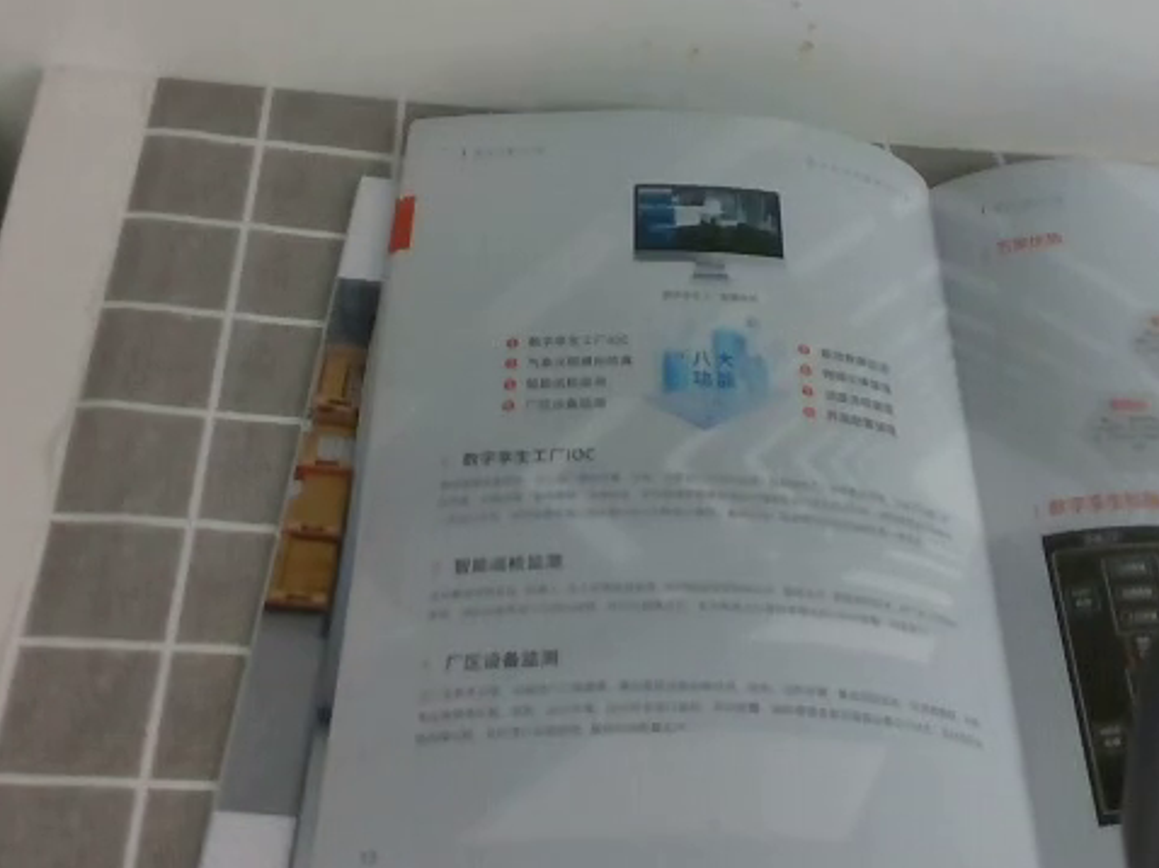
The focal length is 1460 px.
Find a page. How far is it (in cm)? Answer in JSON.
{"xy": [672, 663], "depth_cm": 41.9}
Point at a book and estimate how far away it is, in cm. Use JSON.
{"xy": [796, 488], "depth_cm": 46.0}
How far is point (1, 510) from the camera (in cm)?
44.4
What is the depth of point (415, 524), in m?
0.450
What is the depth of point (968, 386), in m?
0.524
